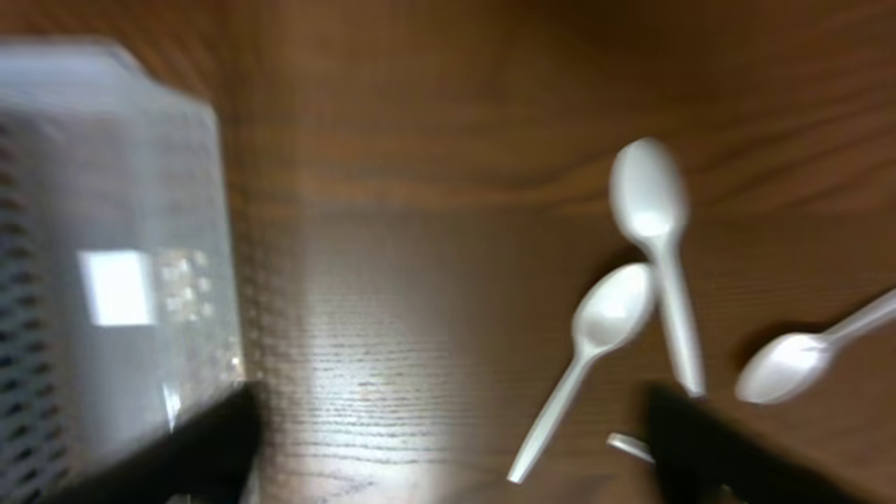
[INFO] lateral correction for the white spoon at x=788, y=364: Right.
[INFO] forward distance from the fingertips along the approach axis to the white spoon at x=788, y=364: 0.16 metres.
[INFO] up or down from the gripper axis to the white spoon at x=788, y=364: Down.
